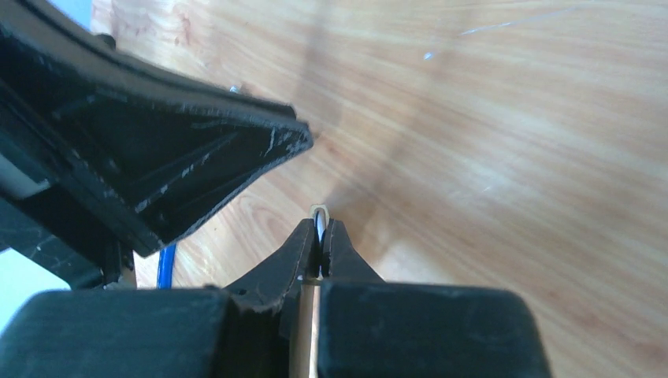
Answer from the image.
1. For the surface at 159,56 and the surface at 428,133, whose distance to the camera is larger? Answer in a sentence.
The surface at 159,56 is the more distant one.
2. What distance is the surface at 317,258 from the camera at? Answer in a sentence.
The surface at 317,258 sits about 3.8 in away.
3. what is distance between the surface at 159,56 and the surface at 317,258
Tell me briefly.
roughly 12.1 in
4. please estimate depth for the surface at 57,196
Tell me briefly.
Approximately 4.0 in.
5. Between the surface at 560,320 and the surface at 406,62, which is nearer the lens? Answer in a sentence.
The surface at 560,320 is nearer the lens.
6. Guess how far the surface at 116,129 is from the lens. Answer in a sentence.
It's 4.2 in away.
